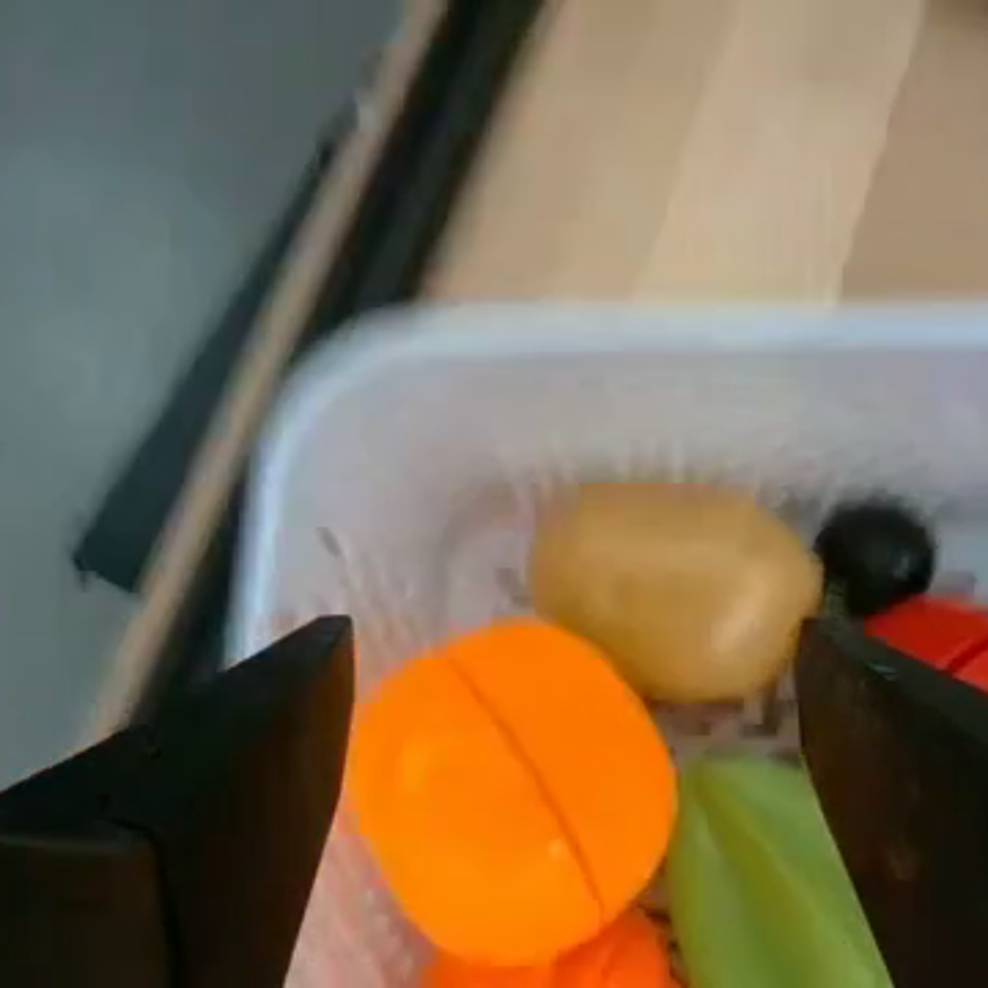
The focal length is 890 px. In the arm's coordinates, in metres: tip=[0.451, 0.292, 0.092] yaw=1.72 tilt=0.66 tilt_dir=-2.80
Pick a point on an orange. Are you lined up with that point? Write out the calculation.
Orange: pixel (506, 767)
Where the gripper would land if lowered vertically: (589, 674)
Error right in the picture ≈ -0.011 m
Error up in the picture ≈ -0.013 m
Picture right, in the arm's axes = (cos(yaw), sin(yaw)) = (cos(1.72), sin(1.72)) = (-0.149, 0.989)
Picture up, in the arm's axes = (-sin(yaw), cos(yaw)) = (-0.989, -0.149)
Move = error right · picture right + error up · picture up = -0.011 · (-0.149, 0.989) + (-0.013) · (-0.989, -0.149) = (0.014, -0.009) m
Target = tip + move = (0.451, 0.292) + (0.014, -0.009) = (0.465, 0.283) m
Distance to move = √(0.014² + (-0.009)²) = 0.017 m
Lined up (within 0.02 m)? 0.017 < 0.02, so yes
